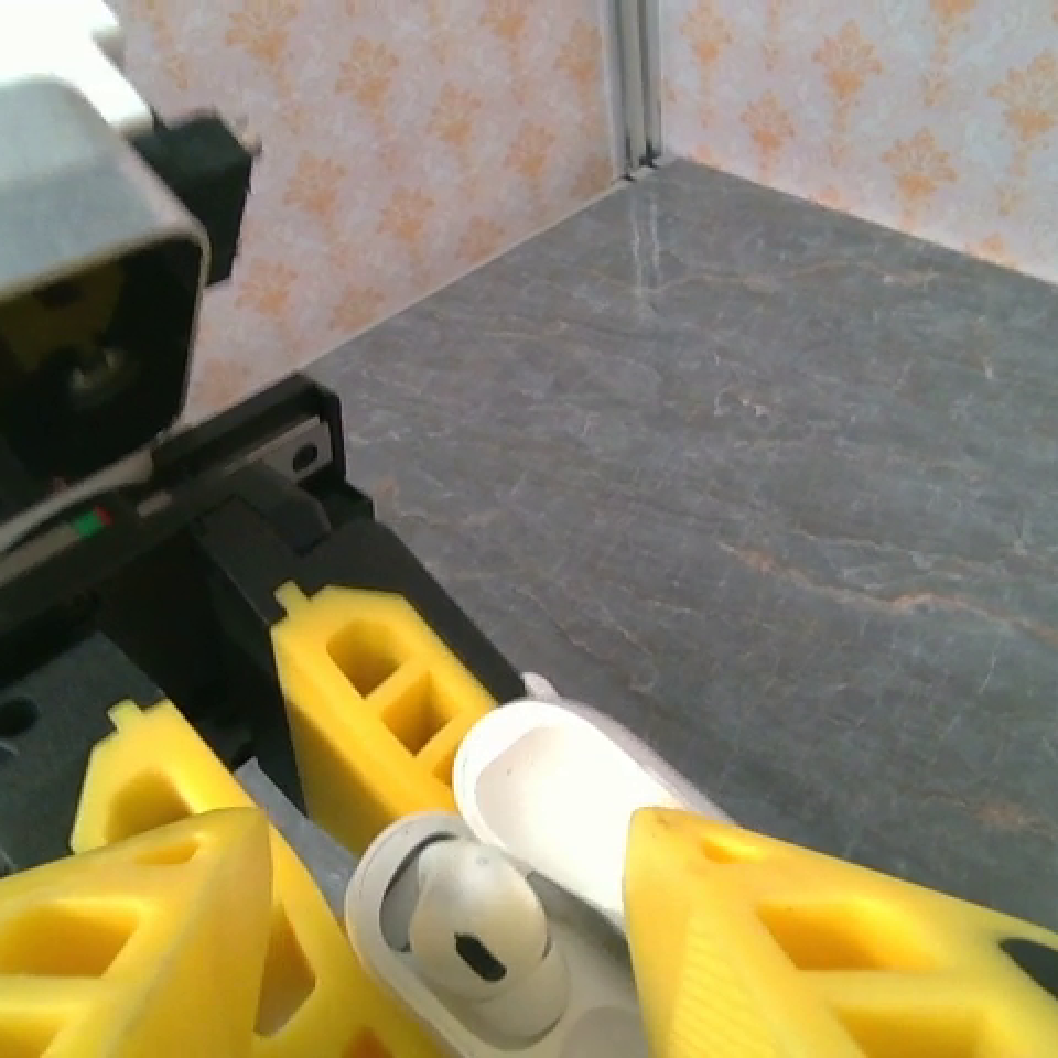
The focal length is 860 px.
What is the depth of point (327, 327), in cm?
79.3
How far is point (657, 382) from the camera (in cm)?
59.1
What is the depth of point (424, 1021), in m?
0.10
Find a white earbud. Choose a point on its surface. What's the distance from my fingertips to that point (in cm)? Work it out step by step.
Where the fingertips would meet: at (448, 845), depth ≈ 9.3 cm
White earbud: at (477, 931), depth ≈ 9.8 cm
Ahead = object depth - fingertip depth = 9.8 - 9.3 = 0.5 cm
Right of the fingertips ≈ 0.3 cm
Down from the fingertips ≈ 1.2 cm
Straight-line distance = √(ahead² + right² + down²) = √(0.5² + 0.3² + 1.2²) = 1.3 cm
